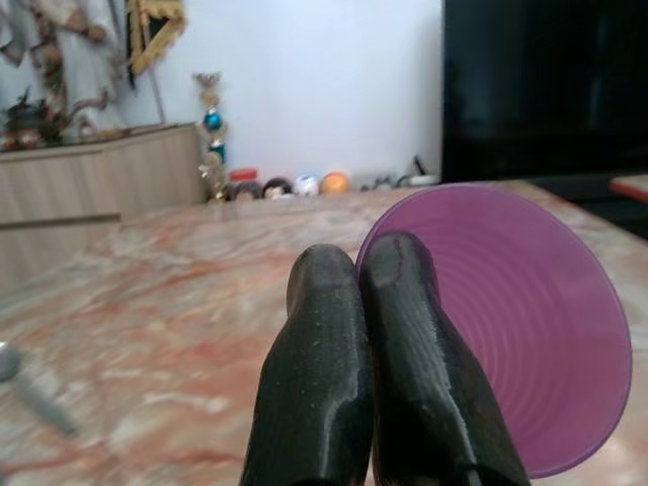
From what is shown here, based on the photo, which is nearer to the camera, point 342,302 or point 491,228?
point 342,302

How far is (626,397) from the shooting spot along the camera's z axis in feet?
0.321

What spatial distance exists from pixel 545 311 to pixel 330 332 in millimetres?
88

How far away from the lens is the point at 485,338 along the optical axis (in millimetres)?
131

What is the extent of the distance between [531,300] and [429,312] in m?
0.074

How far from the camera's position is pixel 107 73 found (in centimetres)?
124.0

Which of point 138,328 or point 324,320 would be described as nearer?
point 324,320

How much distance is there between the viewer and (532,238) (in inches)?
4.85

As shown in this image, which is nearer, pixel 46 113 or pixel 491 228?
pixel 491 228

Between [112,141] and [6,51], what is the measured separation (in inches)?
22.32

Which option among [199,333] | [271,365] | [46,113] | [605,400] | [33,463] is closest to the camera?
[271,365]

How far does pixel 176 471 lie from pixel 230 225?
0.562 meters

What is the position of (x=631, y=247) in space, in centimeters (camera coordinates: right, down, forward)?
(39.3, 0.8, 51.5)

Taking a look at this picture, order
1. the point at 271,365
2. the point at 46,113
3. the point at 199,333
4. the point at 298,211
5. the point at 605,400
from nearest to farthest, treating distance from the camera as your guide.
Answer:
the point at 271,365 < the point at 605,400 < the point at 199,333 < the point at 298,211 < the point at 46,113

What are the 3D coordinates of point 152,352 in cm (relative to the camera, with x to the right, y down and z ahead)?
(-16.7, 10.8, 39.1)

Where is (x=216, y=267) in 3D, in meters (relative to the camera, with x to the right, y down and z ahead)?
(-0.156, 0.038, 0.580)

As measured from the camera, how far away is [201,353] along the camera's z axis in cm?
38.0

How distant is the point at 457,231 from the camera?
12.7 cm

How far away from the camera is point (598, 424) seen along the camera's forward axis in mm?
97

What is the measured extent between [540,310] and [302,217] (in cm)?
67.7

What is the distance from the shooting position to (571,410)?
0.104 metres

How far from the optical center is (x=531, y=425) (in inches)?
4.24

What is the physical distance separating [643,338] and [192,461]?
1.196ft
